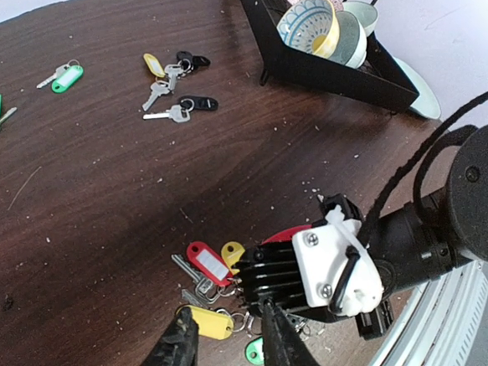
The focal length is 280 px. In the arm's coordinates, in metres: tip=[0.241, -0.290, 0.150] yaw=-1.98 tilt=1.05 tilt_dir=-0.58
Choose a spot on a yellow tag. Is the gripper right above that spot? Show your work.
Yellow tag: at (233, 248)
Spot straight below the gripper: (187, 328)
Offset right in the picture ≈ 0.039 m
Offset up in the picture ≈ 0.075 m
Picture right, in the arm's axes = (cos(yaw), sin(yaw)) = (cos(-1.98), sin(-1.98)) = (-0.398, -0.917)
Picture up, in the arm's axes = (-sin(yaw), cos(yaw)) = (0.917, -0.398)
Move = offset right × picture right + offset up × picture up = 0.039 × (-0.398, -0.917) + 0.075 × (0.917, -0.398) = (0.053, -0.066) m
Goal = tip + move = (0.241, -0.290) + (0.053, -0.066) = (0.294, -0.356) m
Distance to move = √(0.053² + (-0.066)²) = 0.085 m
Lined up (within 0.02 m)? 0.085 ≥ 0.02, so no
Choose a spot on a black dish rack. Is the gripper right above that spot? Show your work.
Black dish rack: at (379, 85)
Spot straight below the gripper: (187, 328)
Offset right in the picture ≈ 0.244 m
Offset up in the picture ≈ 0.301 m
Picture right, in the arm's axes = (cos(yaw), sin(yaw)) = (cos(-1.98), sin(-1.98)) = (-0.398, -0.917)
Picture up, in the arm's axes = (-sin(yaw), cos(yaw)) = (0.917, -0.398)
Move = offset right × picture right + offset up × picture up = 0.244 × (-0.398, -0.917) + 0.301 × (0.917, -0.398) = (0.179, -0.344) m
Goal = tip + move = (0.241, -0.290) + (0.179, -0.344) = (0.420, -0.634) m
Distance to move = √(0.179² + (-0.344)²) = 0.388 m
Lined up (within 0.02 m)? 0.388 ≥ 0.02, so no
